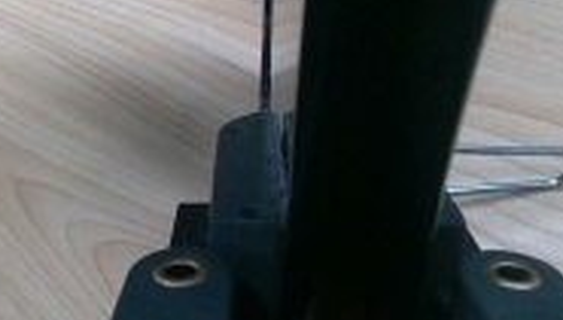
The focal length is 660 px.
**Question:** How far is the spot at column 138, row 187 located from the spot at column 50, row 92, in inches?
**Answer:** Just about 2.9 in.

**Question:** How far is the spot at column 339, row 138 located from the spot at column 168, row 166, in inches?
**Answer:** Just about 6.3 in.

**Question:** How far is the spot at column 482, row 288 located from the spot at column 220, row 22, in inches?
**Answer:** Just about 8.6 in.

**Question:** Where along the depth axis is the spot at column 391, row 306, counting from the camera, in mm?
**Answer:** Roughly 68 mm from the viewpoint.

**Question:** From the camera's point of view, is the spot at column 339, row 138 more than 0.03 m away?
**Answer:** Yep

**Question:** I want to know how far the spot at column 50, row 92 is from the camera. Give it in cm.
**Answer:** 25.2 cm.

